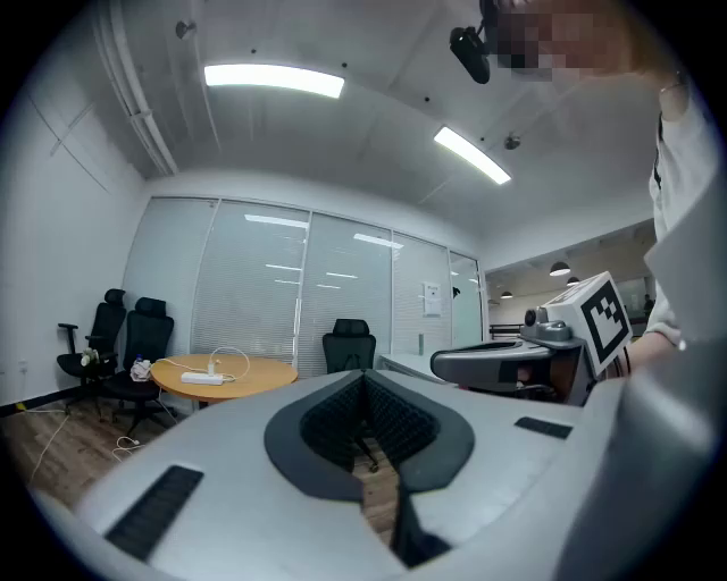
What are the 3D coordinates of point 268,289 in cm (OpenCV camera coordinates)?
(-92.8, 2.3, 156.6)

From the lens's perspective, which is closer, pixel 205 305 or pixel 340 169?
pixel 205 305

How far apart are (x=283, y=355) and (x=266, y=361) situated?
21.8 centimetres

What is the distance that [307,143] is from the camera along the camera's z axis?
6.467 feet

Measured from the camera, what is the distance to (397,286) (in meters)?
2.11

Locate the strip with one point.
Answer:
(200,376)

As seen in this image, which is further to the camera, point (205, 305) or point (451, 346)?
point (451, 346)

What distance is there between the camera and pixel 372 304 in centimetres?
194.1

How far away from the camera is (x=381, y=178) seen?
7.576 ft

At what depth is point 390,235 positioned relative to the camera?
2213mm

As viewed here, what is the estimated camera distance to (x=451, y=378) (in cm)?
11.9

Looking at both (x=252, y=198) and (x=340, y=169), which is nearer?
(x=252, y=198)

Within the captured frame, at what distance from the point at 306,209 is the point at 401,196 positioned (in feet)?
4.78

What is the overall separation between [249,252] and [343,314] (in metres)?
1.18

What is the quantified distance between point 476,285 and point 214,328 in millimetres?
3884

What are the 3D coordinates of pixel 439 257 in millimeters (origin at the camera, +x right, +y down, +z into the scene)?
(1185, -477, 2503)

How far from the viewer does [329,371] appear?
54.79 inches

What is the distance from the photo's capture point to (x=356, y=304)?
187.0 cm
